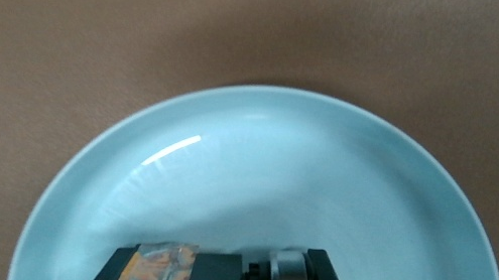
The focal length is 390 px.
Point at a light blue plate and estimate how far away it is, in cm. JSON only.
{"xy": [247, 169], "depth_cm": 14.8}
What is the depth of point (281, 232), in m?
0.15
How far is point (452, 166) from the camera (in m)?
0.16
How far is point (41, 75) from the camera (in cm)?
15.3
